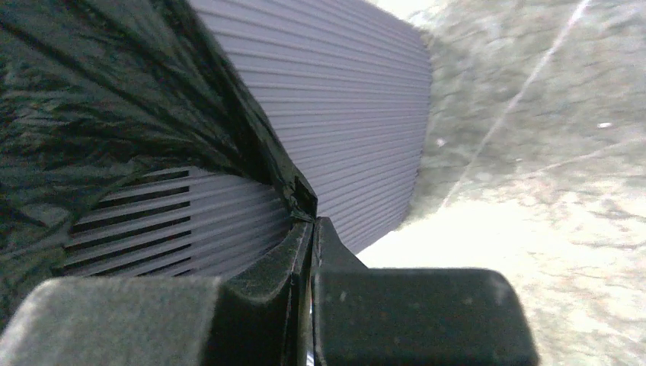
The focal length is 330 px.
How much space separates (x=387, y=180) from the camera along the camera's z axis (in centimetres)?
23.1

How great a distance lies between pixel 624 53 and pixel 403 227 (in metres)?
0.18

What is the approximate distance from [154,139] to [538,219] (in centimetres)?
23.0

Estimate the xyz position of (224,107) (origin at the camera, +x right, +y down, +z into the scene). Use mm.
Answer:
(-37, -26, 115)

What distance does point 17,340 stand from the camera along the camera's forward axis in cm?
3.0

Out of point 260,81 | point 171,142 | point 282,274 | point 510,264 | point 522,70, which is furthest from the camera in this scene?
point 510,264

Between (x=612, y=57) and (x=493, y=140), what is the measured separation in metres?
0.08

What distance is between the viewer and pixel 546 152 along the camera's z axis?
0.21m

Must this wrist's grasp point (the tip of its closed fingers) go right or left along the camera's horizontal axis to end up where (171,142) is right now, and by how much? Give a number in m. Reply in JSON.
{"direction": "left", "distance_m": 0.046}

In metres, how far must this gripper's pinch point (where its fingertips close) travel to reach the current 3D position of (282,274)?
0.07

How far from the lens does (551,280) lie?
0.22m

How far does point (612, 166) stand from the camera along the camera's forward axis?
0.620 ft

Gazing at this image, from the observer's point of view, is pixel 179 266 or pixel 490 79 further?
pixel 490 79

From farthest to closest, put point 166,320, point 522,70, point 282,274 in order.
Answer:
1. point 522,70
2. point 282,274
3. point 166,320

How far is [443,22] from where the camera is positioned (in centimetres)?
23.9

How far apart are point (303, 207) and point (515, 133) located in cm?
16.2

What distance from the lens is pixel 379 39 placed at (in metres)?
0.20

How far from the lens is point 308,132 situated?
0.516ft

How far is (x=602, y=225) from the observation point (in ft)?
0.64

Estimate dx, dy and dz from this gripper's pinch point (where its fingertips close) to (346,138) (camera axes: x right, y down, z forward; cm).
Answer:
(1.6, -4.2, 3.3)

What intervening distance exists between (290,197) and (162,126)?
5.5 cm

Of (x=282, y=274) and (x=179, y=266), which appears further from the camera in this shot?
(x=179, y=266)

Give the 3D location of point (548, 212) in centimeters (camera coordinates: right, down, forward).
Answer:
(14.4, 2.0, 21.4)

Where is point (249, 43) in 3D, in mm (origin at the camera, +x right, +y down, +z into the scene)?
(-30, -52, 124)

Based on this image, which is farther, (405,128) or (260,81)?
(405,128)

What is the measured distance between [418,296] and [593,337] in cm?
25.4

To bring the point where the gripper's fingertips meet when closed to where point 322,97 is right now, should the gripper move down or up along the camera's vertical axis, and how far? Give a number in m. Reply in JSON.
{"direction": "up", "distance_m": 0.060}
